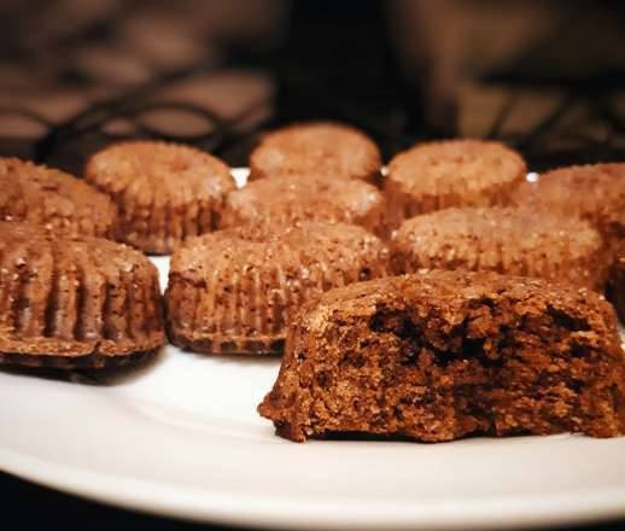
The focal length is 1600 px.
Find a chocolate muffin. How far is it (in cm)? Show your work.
Pixel: (260, 282)
Endpoints: (168, 316), (380, 241)
Size in the image = sqrt((380 - 168)**2 + (316 - 241)**2) = 225 px
True size ~ 6.3 cm
Depth = focal length * true size / size in the image = 1600 * 6.3 / 225 = 44.8 cm
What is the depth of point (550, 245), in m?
0.45
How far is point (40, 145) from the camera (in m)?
0.53
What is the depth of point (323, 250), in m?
0.45
